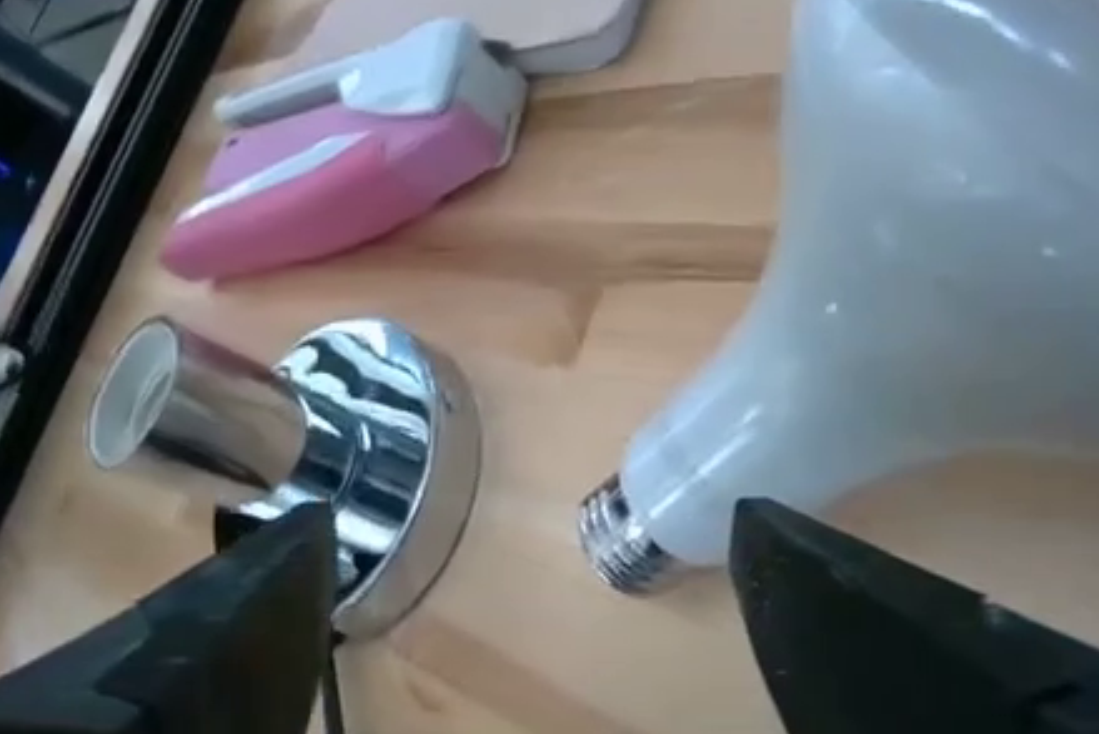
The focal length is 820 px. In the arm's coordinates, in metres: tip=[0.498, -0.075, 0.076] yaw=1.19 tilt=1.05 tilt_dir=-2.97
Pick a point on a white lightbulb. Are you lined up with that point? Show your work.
White lightbulb: pixel (975, 279)
Where the gripper would land if lowered vertically: (793, 636)
Gap right in the picture ≈ 0.053 m
Gap up in the picture ≈ 0.032 m
Picture right, in the arm's axes = (cos(yaw), sin(yaw)) = (cos(1.19), sin(1.19)) = (0.372, 0.928)
Picture up, in the arm's axes = (-sin(yaw), cos(yaw)) = (-0.928, 0.372)
Move = gap right × picture right + gap up × picture up = 0.053 × (0.372, 0.928) + 0.032 × (-0.928, 0.372) = (-0.010, 0.061) m
Goal = tip + move = (0.498, -0.075) + (-0.010, 0.061) = (0.488, -0.014) m
Distance to move = √((-0.010)² + 0.061²) = 0.062 m
Lined up (within 0.02 m)? 0.062 ≥ 0.02, so no
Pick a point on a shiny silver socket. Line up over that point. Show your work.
Shiny silver socket: pixel (316, 452)
Where the gripper would land if lowered vertically: (793, 636)
Gap right in the picture ≈ -0.106 m
Gap up in the picture ≈ 0.058 m
Picture right, in the arm's axes = (cos(yaw), sin(yaw)) = (cos(1.19), sin(1.19)) = (0.372, 0.928)
Picture up, in the arm's axes = (-sin(yaw), cos(yaw)) = (-0.928, 0.372)
Move = gap right × picture right + gap up × picture up = -0.106 × (0.372, 0.928) + 0.058 × (-0.928, 0.372) = (-0.093, -0.077) m
Goal = tip + move = (0.498, -0.075) + (-0.093, -0.077) = (0.405, -0.152) m
Distance to move = √((-0.093)² + (-0.077)²) = 0.121 m
Lined up already (within 0.02 m)? 0.121 ≥ 0.02, so no
